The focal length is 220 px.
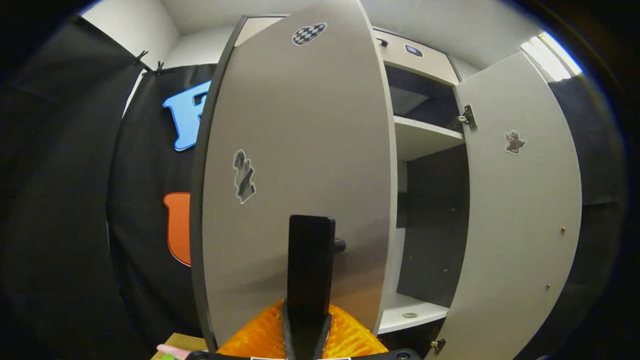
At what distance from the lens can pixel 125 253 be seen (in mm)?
535

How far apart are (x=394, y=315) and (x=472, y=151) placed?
1.382 feet

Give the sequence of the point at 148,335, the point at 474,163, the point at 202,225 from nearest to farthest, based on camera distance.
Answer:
1. the point at 202,225
2. the point at 474,163
3. the point at 148,335

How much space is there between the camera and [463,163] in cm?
39.2

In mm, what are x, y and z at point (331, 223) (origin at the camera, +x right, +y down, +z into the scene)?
(6, 26, 114)

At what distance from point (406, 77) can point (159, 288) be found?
108.4cm

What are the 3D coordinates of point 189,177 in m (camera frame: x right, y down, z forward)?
(-0.463, -0.022, 0.674)

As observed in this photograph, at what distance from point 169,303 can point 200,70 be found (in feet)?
3.690

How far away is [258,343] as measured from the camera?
0.235 feet

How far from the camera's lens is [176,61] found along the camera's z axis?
0.763 m

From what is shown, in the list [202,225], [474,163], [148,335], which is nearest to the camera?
[202,225]

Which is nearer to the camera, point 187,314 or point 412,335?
point 412,335

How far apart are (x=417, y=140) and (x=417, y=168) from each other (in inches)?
6.64

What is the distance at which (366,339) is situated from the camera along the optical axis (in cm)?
7.6

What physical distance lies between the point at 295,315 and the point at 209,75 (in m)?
1.015

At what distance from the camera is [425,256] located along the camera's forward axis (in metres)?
0.479

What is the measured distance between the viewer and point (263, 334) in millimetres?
80

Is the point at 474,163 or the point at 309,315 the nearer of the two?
the point at 309,315

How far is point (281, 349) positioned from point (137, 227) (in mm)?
834

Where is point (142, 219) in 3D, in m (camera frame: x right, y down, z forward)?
(-0.650, 0.139, 0.589)

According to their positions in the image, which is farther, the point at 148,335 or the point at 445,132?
the point at 148,335

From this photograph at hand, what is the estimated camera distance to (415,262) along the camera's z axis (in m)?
0.514

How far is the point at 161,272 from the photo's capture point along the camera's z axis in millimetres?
576
